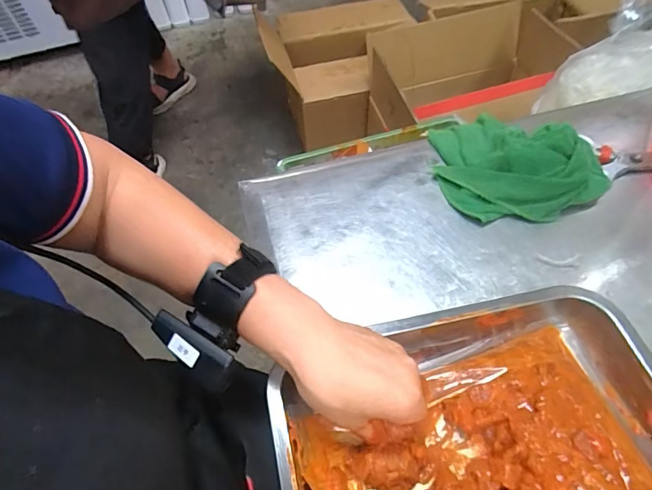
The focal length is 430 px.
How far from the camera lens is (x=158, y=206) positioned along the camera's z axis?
0.981ft

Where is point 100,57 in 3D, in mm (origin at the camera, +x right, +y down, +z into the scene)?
(-617, -512, 1141)

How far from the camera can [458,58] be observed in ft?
4.071

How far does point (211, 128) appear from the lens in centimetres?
159.3

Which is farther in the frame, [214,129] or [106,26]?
[214,129]

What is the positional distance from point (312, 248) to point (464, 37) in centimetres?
101.8

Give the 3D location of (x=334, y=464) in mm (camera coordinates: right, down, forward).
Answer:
(6, 168, 338)

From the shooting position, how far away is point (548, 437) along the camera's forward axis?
0.327 metres

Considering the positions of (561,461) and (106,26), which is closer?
(561,461)

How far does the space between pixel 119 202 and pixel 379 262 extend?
25.4 centimetres

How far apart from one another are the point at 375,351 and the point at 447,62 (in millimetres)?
1158

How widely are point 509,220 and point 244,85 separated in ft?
5.247

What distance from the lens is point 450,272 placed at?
0.438 m

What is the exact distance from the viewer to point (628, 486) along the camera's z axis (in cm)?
31.0

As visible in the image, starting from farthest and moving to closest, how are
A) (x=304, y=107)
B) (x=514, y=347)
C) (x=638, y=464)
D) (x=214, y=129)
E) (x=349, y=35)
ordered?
(x=214, y=129) → (x=349, y=35) → (x=304, y=107) → (x=514, y=347) → (x=638, y=464)

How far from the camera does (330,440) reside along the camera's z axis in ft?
1.139

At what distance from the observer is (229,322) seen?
29.7cm

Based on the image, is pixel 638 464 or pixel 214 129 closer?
pixel 638 464

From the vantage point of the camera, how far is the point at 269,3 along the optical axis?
6.617 ft

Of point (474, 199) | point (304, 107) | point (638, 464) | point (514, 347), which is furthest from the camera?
point (304, 107)

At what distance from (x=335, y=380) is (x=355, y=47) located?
138.8 cm

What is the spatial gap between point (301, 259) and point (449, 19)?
101.5 cm

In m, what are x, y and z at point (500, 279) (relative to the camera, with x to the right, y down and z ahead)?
(0.170, 0.033, 0.431)
